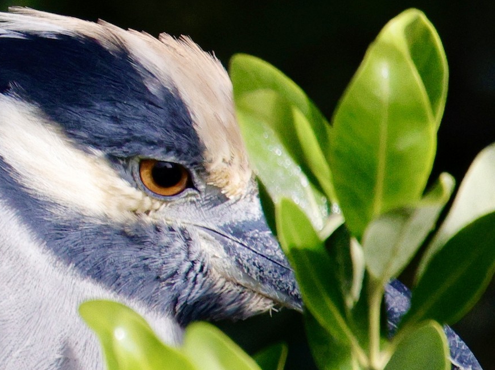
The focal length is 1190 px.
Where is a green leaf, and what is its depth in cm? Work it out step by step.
Position in the image: (388, 122)
Opposite edges: (358, 235), (419, 12)
Size in pixels = sqrt((419 - 358)**2 + (235 - 12)**2) = 231 px
True size ~ 6.0 cm
Distance from the camera = focal length * true size / size in pixels = 1190 * 6.0 / 231 = 30.9 cm
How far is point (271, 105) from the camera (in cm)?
32.5
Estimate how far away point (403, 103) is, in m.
0.303
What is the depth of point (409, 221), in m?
0.303
